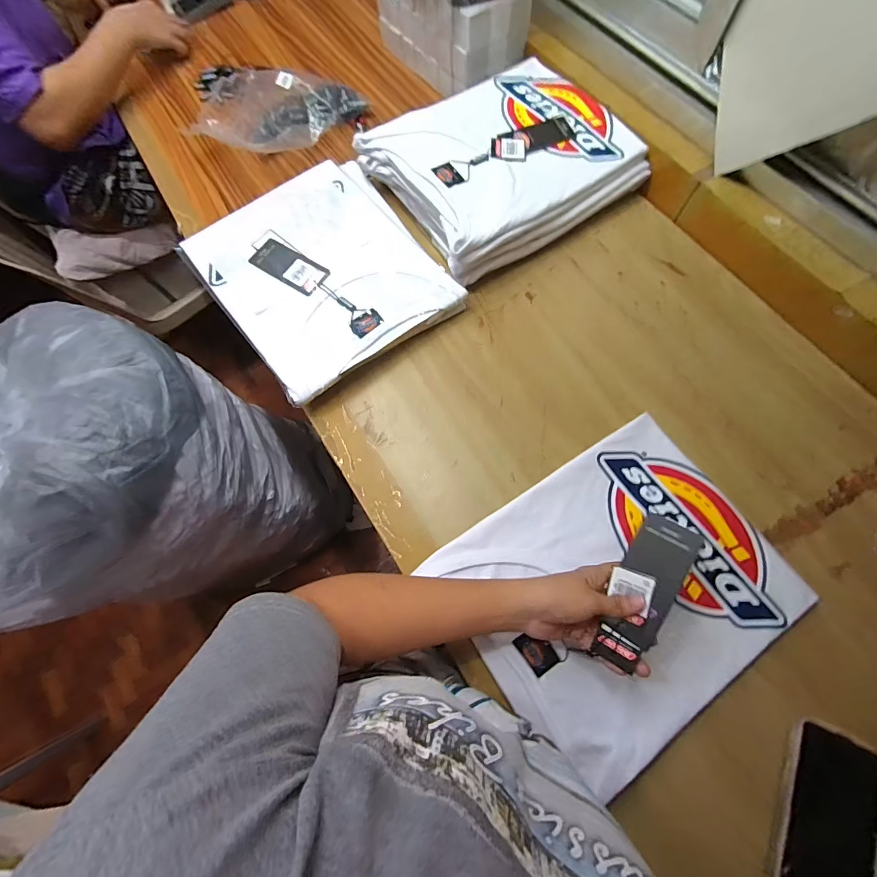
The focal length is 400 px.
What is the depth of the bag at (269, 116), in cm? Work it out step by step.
Opposite edges: (201, 103), (367, 114)
Actual span ≈ 28.0 cm
Apparent span = √((367 − 201)² + (114 − 103)²) = 166 px
Depth = focal length × actual span / apparent span = 400 × 28.0 / 166 = 67.5 cm
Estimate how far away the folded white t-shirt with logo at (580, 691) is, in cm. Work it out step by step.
Opposite edges: (506, 504), (704, 710)
Actual span ≈ 30.0 cm
Apparent span = √((704 − 506)² + (710 − 504)²) = 286 px
Depth = focal length × actual span / apparent span = 400 × 30.0 / 286 = 42.0 cm
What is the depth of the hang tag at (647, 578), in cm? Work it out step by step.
Opposite edges: (677, 523), (607, 662)
Actual span ≈ 13.7 cm
Apparent span = √((677 − 607)² + (662 − 523)²) = 156 px
Depth = focal length × actual span / apparent span = 400 × 13.7 / 156 = 35.1 cm
